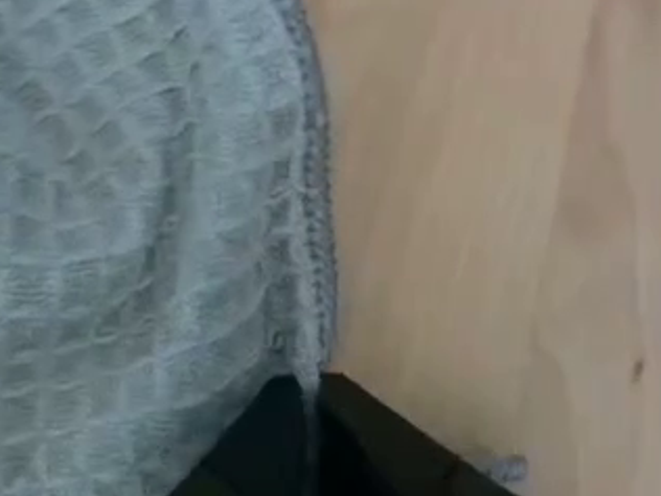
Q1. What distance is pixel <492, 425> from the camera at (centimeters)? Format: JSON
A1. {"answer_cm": 10.4}

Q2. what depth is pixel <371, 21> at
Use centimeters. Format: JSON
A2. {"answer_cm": 10.4}

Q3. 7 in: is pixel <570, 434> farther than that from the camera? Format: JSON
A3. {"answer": false}

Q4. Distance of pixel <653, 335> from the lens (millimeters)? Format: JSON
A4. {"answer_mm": 109}

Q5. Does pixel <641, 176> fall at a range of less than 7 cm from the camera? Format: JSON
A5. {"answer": false}

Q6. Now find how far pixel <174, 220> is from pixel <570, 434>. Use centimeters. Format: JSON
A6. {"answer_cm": 6.8}

